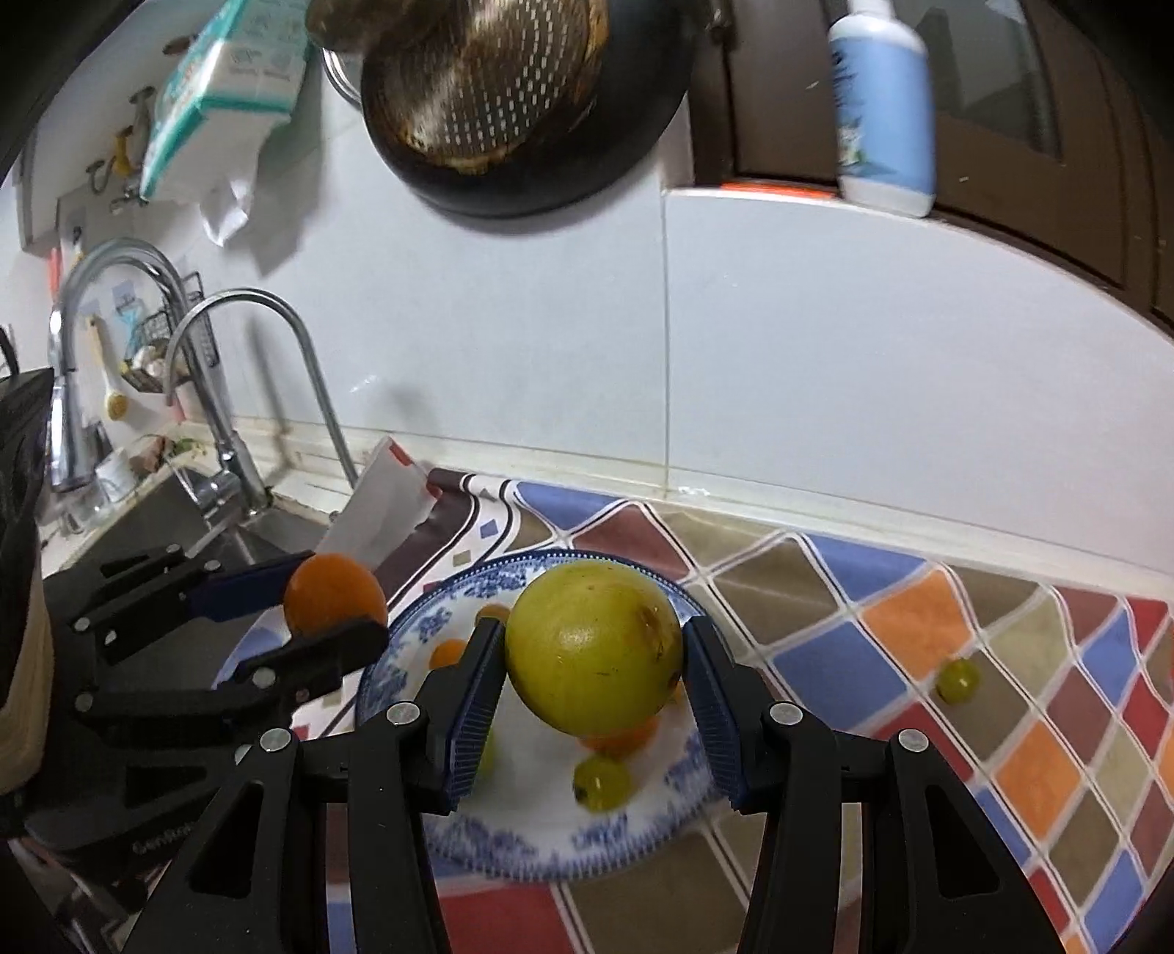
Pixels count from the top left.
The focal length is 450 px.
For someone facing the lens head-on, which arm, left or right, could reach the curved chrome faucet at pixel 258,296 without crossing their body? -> Right
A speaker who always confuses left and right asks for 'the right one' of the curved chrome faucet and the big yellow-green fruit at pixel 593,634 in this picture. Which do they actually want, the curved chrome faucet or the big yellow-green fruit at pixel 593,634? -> The curved chrome faucet
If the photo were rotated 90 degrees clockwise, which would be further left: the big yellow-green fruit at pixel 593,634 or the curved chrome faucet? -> The big yellow-green fruit
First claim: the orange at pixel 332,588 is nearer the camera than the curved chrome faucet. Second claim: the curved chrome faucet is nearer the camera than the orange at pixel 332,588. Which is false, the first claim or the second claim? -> The second claim
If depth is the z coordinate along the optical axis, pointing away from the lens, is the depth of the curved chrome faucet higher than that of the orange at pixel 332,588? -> Yes
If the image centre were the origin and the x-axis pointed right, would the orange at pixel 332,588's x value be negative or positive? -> Negative
